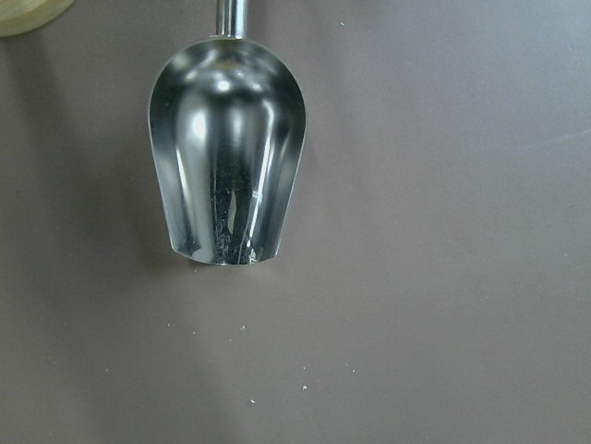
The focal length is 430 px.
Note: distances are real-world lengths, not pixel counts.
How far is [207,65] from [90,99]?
0.311ft

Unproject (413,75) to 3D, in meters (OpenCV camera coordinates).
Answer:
(0.085, -0.105, 0.310)

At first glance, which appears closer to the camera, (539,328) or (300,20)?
(300,20)

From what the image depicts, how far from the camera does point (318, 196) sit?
0.31 metres

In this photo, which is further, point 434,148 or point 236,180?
point 434,148

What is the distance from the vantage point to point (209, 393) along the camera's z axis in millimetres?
312

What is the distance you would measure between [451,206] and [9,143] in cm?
31.6

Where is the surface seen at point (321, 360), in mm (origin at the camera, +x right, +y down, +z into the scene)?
(19, 104, 317)

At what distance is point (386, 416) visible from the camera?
323mm

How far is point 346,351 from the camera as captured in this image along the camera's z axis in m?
0.32

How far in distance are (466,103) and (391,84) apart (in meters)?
0.06

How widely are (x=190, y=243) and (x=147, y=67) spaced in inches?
4.97

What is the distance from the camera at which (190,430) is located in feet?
1.02

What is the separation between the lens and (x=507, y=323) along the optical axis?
32.6cm

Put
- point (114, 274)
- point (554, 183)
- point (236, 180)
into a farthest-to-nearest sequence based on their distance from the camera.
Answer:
point (554, 183) → point (114, 274) → point (236, 180)

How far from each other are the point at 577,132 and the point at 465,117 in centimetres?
8.9

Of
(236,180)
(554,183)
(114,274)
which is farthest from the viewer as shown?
(554,183)

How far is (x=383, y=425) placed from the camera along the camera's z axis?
32.3cm

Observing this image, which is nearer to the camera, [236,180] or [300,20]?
[236,180]

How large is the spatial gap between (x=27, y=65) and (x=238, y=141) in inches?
6.16

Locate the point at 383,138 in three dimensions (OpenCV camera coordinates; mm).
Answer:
(63, -60, 311)

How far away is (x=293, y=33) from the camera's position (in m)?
0.30

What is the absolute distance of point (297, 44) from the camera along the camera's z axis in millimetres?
303
